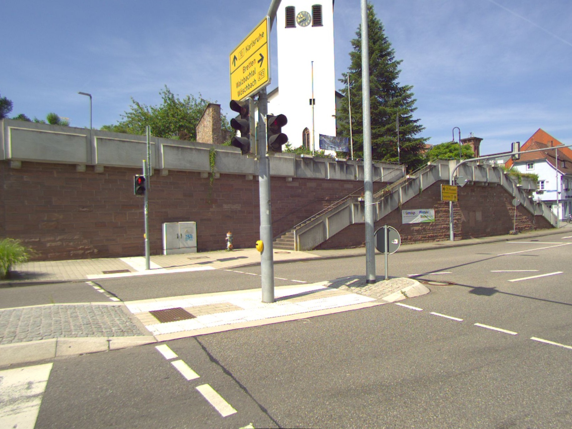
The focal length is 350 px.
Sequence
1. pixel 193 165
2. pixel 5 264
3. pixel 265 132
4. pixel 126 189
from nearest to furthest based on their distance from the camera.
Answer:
pixel 265 132, pixel 5 264, pixel 126 189, pixel 193 165

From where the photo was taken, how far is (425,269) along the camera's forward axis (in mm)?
9820

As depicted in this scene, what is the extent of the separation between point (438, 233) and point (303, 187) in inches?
403

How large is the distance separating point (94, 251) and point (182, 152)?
5219 millimetres

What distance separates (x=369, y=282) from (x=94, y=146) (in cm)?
1115

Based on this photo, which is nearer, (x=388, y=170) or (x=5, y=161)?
(x=5, y=161)

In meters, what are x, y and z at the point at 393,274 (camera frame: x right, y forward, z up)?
(2.48, 8.17, -1.34)

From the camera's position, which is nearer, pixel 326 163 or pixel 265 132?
pixel 265 132

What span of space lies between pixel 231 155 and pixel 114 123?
5.22 meters

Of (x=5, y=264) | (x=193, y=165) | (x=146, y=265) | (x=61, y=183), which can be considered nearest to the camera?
(x=5, y=264)

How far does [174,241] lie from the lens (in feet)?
49.4

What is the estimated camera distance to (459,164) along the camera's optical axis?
24.4 metres

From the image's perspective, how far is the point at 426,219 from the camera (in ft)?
75.4

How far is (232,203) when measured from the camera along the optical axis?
17.4m

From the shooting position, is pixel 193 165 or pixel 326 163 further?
pixel 326 163

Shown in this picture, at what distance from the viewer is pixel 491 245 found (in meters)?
19.5

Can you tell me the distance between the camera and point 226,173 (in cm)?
1724

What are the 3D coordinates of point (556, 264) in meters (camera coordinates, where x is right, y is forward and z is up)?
(8.48, 11.13, -1.52)

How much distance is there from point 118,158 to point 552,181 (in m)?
50.3

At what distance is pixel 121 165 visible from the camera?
14.0 meters

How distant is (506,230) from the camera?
3016 cm

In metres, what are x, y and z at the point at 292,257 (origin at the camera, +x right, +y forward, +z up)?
(0.24, 13.87, -1.61)

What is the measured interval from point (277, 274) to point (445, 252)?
10.1m
